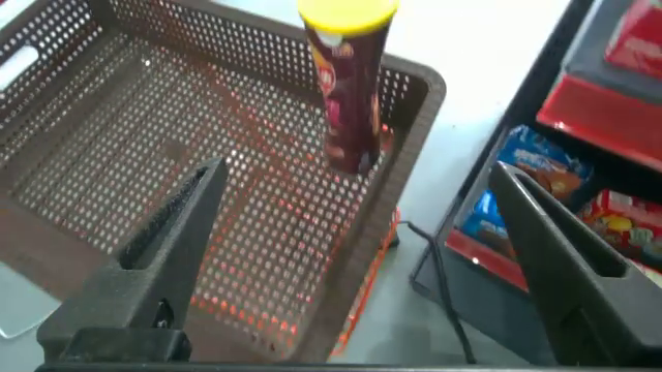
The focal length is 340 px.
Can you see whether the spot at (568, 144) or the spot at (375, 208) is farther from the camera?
The spot at (568, 144).

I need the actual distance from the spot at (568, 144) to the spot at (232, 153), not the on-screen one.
Around 58.2 cm.

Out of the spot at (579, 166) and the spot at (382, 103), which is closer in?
The spot at (382, 103).

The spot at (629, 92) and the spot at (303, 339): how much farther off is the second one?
Around 6.8 cm.

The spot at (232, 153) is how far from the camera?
Around 41.4 cm.

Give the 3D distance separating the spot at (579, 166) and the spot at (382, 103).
Around 43.8 cm.

